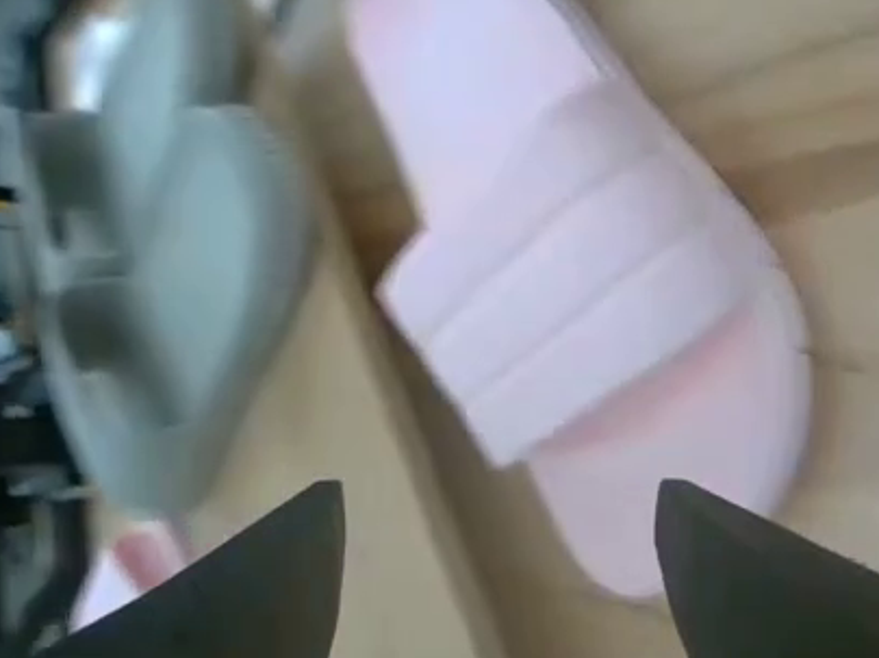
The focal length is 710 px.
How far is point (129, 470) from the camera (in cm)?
32.8
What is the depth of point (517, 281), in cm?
19.6
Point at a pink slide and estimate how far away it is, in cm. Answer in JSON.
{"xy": [587, 292], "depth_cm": 18.4}
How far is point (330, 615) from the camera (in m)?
0.094
